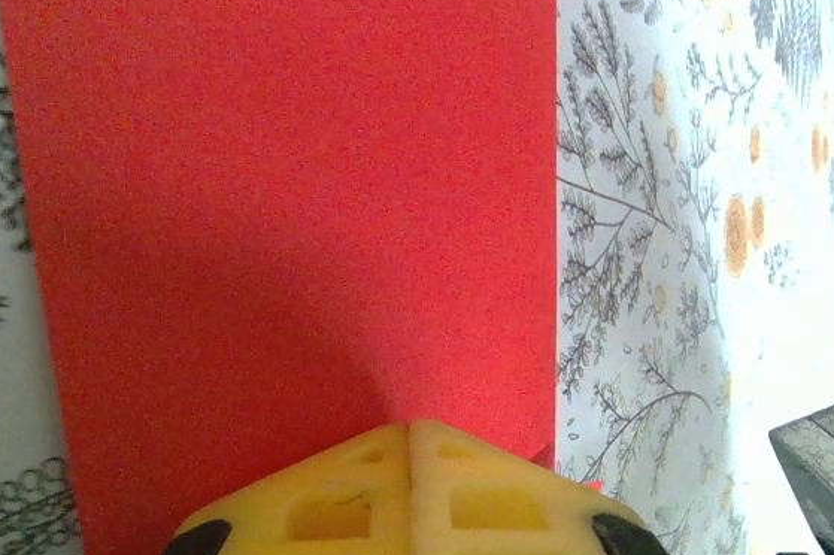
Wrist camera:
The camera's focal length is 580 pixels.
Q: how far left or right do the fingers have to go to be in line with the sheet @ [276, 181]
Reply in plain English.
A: Relative to the jaws, the side-to-side position of the sheet @ [276, 181] is 0.018 m to the left.
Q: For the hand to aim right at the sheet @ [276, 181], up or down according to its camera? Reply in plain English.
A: Per the wrist feed, pointing the jaws at the sheet @ [276, 181] needs a move up.
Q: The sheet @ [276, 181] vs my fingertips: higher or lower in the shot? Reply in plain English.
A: In the shot, the sheet @ [276, 181] appears higher than the fingertips.
